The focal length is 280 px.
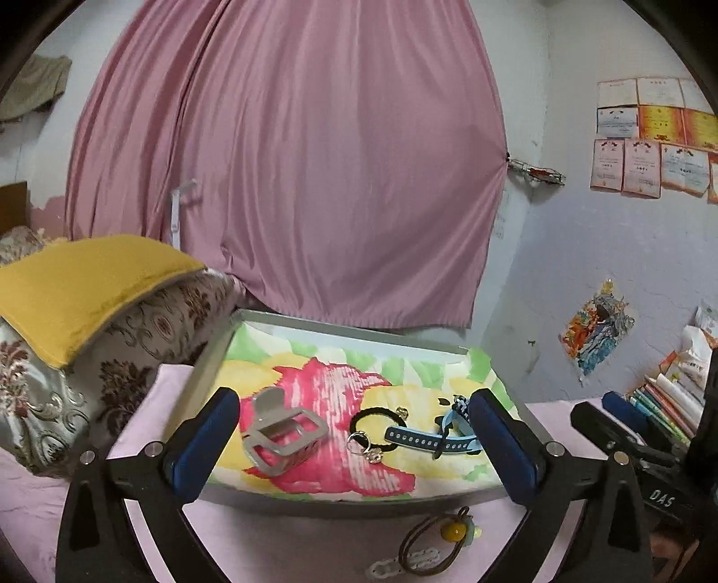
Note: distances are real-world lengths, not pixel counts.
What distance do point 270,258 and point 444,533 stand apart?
124.9 cm

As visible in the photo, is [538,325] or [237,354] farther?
[538,325]

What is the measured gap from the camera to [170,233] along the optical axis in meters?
1.051

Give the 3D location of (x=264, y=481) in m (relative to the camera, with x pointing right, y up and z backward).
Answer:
(-0.060, -0.113, -0.153)

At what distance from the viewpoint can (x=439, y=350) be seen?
402 mm

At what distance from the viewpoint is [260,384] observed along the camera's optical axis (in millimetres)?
261

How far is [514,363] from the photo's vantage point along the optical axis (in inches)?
49.54

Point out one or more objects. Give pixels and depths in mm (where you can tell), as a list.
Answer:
- blue watch [437,437]: 212 mm
- yellow bead [455,531]: 140 mm
- white chain [385,569]
- metal tray [340,504]: 133 mm
- pink curtain [287,179]: 1082 mm
- black hair tie [377,419]

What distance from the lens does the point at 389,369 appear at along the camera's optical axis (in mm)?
354

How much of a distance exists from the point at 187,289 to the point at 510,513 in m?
0.841

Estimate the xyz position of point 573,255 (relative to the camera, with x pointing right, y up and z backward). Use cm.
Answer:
(100.0, 26.1, -94.8)

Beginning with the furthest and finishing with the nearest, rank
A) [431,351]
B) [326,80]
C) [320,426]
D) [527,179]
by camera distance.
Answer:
[527,179]
[326,80]
[431,351]
[320,426]

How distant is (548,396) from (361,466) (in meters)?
1.195

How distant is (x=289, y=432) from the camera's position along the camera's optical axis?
208 millimetres

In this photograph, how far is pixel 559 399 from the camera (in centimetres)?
91.0

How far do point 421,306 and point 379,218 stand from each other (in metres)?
0.487

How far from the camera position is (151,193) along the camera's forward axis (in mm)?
989

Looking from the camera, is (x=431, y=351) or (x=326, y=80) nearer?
(x=431, y=351)
